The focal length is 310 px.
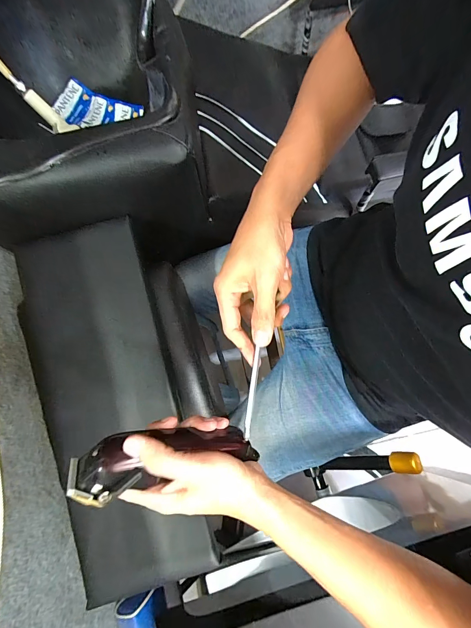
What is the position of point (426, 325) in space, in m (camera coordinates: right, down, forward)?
(0.165, 0.010, 0.268)

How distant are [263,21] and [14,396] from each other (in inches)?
40.60

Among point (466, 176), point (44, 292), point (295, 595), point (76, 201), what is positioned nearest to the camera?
point (466, 176)

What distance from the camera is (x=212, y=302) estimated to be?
0.72 meters

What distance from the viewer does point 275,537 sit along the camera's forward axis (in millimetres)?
278

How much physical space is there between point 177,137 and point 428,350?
0.43m

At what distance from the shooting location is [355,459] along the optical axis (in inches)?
21.95

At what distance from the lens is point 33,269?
0.55 meters

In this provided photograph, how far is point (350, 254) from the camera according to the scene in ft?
1.54

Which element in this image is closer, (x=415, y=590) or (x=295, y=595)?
(x=415, y=590)

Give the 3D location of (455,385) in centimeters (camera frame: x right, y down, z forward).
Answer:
(17.7, 5.7, 25.0)

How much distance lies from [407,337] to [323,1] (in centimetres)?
92.6

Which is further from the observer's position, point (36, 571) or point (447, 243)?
point (36, 571)

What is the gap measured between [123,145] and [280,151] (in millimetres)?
266

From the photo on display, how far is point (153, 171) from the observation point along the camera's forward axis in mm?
486

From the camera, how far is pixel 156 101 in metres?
0.63

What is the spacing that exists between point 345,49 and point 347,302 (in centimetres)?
29.4

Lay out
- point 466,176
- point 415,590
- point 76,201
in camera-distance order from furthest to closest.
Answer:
point 76,201 → point 415,590 → point 466,176

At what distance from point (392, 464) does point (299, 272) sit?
0.35 metres

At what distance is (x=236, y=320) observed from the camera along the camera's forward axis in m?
0.33

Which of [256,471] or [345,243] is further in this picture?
[345,243]

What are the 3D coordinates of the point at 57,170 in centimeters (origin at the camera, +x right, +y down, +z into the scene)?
(-25.9, -21.0, 45.4)

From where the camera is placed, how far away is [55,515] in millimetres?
602
